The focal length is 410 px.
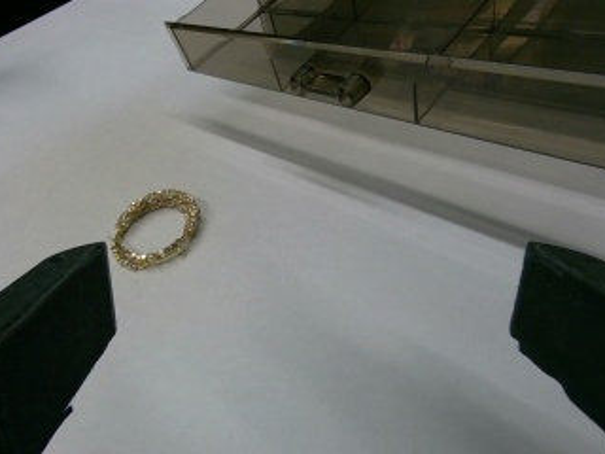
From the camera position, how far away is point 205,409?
13.3 centimetres

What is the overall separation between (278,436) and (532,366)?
78 millimetres

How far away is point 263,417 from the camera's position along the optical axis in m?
0.13

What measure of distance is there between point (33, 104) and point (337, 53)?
12.34 inches

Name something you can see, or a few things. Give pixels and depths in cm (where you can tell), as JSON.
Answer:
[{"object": "latch", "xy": [328, 80], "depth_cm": 16.8}, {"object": "bracelet", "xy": [155, 227]}]

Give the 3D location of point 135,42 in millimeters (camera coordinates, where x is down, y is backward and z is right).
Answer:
(-181, -390, -164)

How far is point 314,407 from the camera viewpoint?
128 millimetres

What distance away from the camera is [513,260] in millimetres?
150

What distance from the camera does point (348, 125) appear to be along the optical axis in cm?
22.5

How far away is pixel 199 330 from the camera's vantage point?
15.5 centimetres

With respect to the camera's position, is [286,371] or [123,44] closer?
[286,371]

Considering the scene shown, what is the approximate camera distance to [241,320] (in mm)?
154

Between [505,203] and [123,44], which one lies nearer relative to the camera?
[505,203]

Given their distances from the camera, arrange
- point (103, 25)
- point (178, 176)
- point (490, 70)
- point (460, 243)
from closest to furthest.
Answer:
point (490, 70) < point (460, 243) < point (178, 176) < point (103, 25)

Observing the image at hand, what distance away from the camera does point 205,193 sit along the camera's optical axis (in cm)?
21.0

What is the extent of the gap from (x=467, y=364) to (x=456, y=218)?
0.198 ft

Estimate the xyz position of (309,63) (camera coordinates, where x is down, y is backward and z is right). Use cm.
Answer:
(-6.9, -17.3, 0.2)

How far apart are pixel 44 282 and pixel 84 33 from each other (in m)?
0.49
